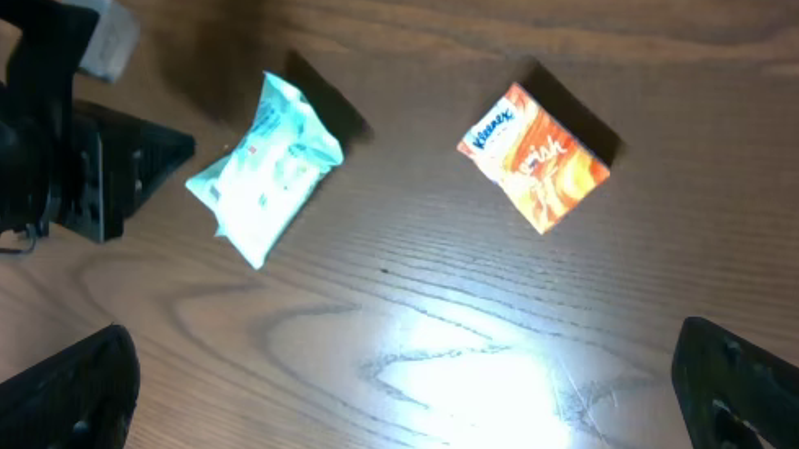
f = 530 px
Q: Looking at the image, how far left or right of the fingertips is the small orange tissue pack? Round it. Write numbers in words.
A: right by seven centimetres
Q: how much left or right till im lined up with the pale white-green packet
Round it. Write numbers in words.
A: left by ten centimetres
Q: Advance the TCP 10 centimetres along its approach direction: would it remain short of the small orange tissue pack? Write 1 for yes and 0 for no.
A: 1
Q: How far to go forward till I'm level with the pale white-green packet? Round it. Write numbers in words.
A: twenty-six centimetres
